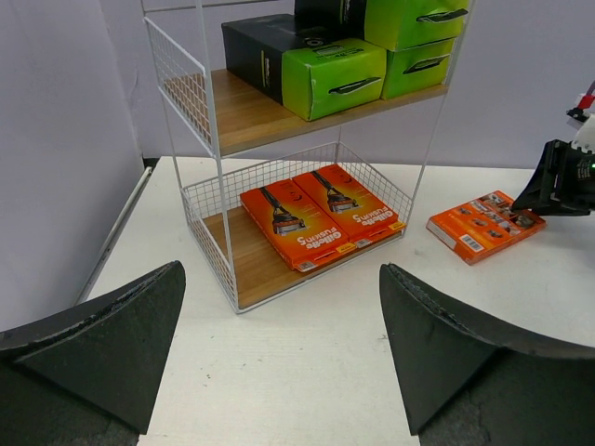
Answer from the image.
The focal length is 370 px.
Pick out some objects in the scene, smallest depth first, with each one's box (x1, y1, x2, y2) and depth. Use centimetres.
1. green and black box: [222, 14, 387, 121]; 33.0 cm
2. green and black box: [381, 39, 456, 99]; 39.6 cm
3. white wire shelf rack: [182, 142, 413, 312]; 51.8 cm
4. orange razor box: [240, 179, 355, 272]; 54.7 cm
5. orange razor box: [293, 164, 405, 248]; 57.3 cm
6. orange razor box: [427, 190, 547, 265]; 58.7 cm

